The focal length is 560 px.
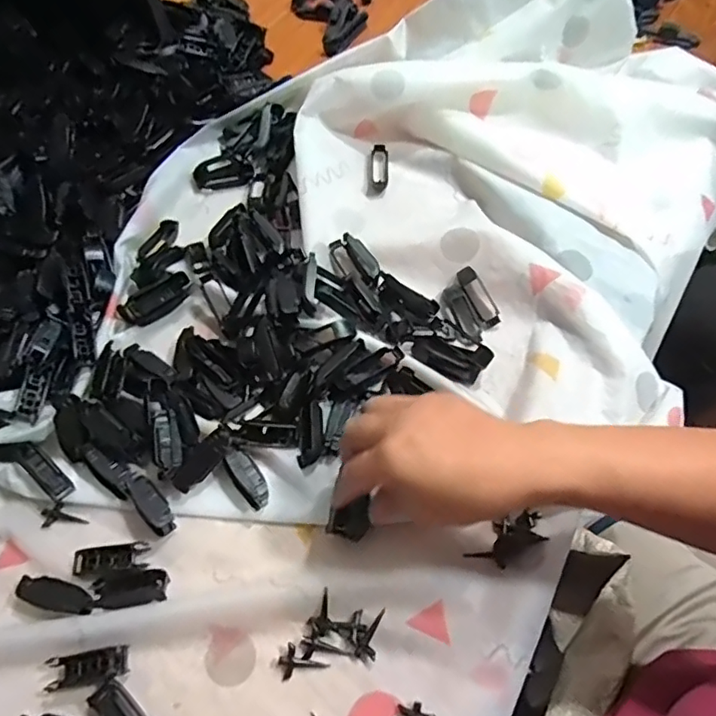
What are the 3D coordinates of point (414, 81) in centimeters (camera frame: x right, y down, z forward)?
(5.4, -26.1, 52.6)

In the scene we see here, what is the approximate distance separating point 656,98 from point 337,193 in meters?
0.314

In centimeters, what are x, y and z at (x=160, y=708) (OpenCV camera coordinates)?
(-12.1, 21.4, 34.0)

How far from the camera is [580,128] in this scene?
20.44 inches

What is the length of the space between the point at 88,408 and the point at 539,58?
1.668ft

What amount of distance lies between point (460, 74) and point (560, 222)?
17.3 cm

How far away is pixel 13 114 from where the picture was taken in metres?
0.527

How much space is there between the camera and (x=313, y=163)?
1.706 feet

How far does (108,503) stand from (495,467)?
0.273 metres

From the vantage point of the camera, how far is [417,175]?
0.541 metres

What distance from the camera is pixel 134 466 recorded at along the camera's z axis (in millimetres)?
407

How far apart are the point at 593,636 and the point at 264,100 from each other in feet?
1.847

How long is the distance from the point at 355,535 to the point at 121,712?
170mm

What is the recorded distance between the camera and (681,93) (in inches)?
20.81

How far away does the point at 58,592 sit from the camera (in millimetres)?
366

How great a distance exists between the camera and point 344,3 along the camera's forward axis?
0.643 meters

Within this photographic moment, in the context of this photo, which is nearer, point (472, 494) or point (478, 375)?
point (472, 494)

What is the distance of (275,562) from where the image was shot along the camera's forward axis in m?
0.382

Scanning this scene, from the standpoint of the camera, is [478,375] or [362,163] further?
[362,163]

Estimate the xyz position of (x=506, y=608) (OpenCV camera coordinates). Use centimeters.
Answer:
(9.7, 16.3, 36.1)

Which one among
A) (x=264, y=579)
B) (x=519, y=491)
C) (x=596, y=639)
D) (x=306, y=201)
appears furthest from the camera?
(x=306, y=201)

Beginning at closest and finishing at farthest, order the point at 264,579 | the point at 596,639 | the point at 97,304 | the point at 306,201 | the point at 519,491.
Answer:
the point at 519,491 < the point at 264,579 < the point at 596,639 < the point at 97,304 < the point at 306,201
